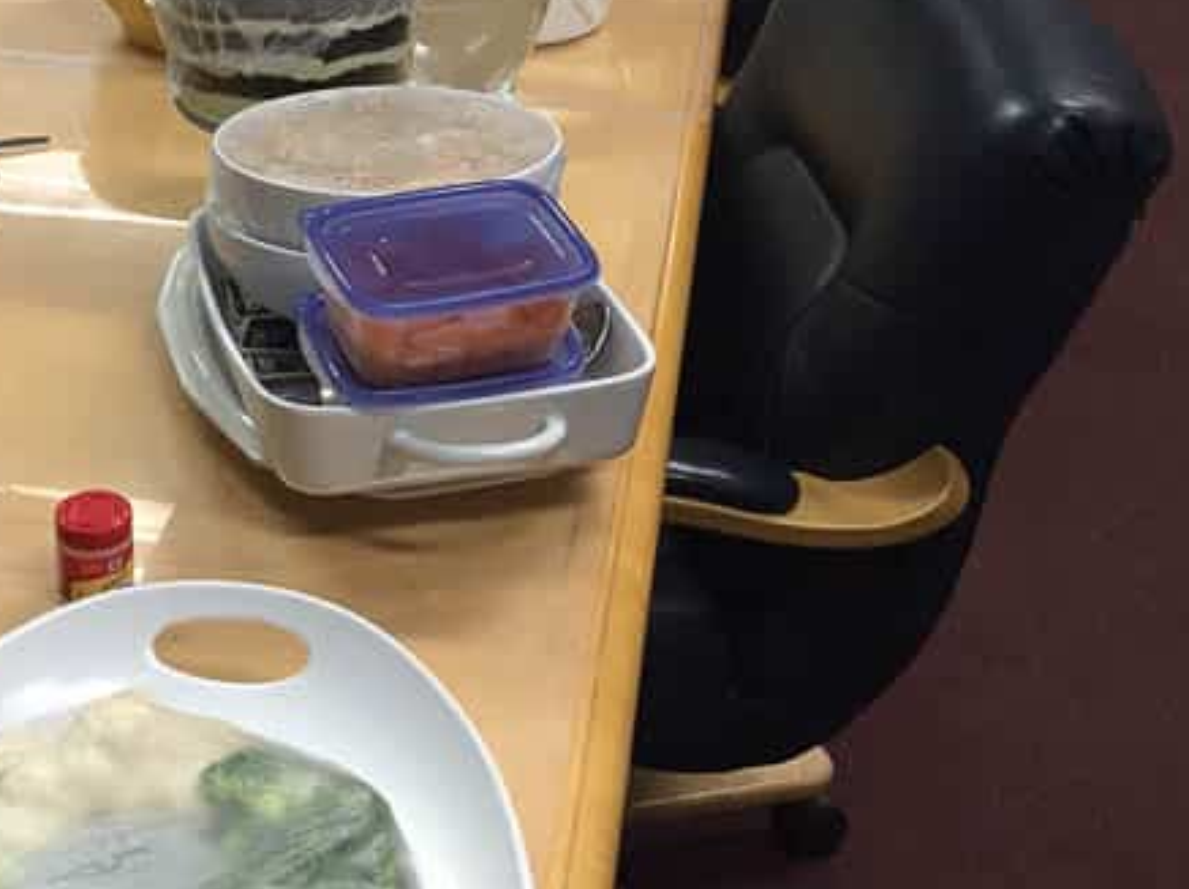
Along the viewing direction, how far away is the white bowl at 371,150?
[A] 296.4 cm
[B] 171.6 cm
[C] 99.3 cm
B
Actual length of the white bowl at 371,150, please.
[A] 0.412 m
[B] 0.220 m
B
